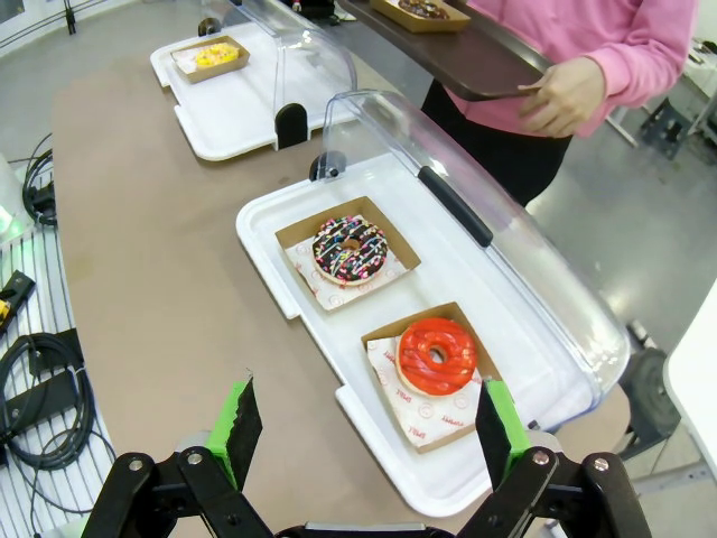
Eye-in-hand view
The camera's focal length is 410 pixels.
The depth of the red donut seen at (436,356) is 44.7 cm.
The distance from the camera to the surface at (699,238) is 211.1 cm.
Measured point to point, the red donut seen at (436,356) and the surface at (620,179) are 253.2 cm apart.
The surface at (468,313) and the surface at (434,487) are 22.4 cm apart.
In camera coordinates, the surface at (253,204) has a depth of 52.8 cm.
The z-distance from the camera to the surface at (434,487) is 38.5 cm.
